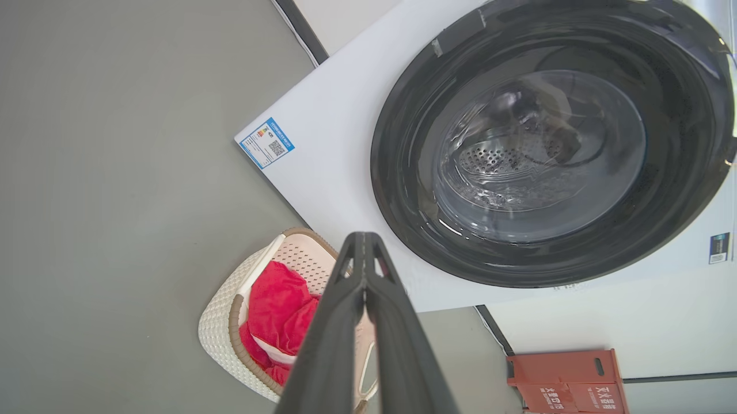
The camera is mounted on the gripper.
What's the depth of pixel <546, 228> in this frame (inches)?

Depth: 21.4 inches.

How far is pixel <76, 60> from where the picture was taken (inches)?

About 15.8 inches.

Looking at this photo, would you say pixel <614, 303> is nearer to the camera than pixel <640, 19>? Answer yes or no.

no

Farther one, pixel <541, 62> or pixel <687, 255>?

Pixel <687, 255>, by depth.

